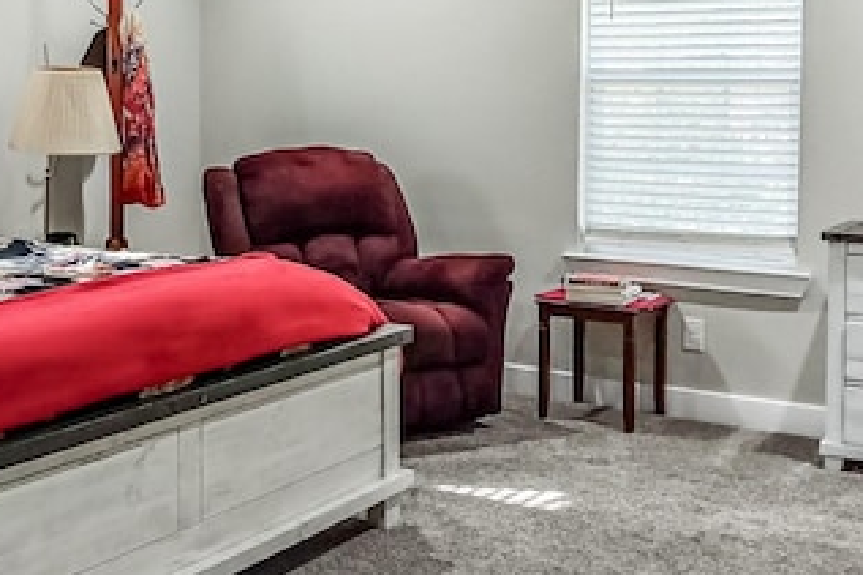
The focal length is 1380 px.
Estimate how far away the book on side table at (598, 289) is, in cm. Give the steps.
Opposite edges: (561, 287), (648, 294)
True size ≈ 32.4 cm
Size in the image = sqrt((648 - 561)^2 + (294 - 287)^2) = 87 px
Distance = focal length * true size / size in the image = 1380 * 32.4 / 87 = 513.9 cm
